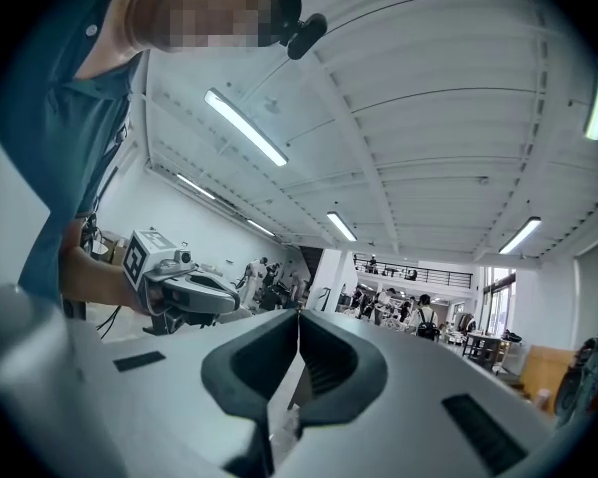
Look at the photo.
Question: Roughly how far is the spot at (408,154) from the spot at (437,257) in the actual scene, in feet? Leave out the unit.
Answer: 9.6

Question: How far off is the spot at (408,154) from whoever took this picture, in feet? Leave out the unit.
Answer: 4.2

Question: Looking at this photo, is the spot at (263,156) farther from the camera than the spot at (242,207)? (Y/N)
Answer: N

Question: Between the spot at (437,257) and the spot at (346,145), which is at greater depth?
Answer: spot at (437,257)

Question: What's the camera's distance to the spot at (203,234), in feet? Leave out the unit.
Answer: 14.7

